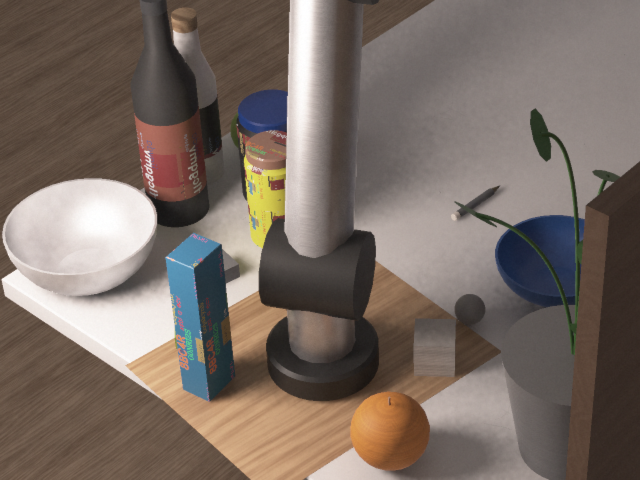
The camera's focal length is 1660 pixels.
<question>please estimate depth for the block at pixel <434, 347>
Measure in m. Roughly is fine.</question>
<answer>1.8</answer>
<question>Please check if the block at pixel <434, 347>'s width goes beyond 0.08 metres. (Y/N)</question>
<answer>N</answer>
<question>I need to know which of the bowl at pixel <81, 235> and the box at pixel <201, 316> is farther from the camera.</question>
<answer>bowl</answer>
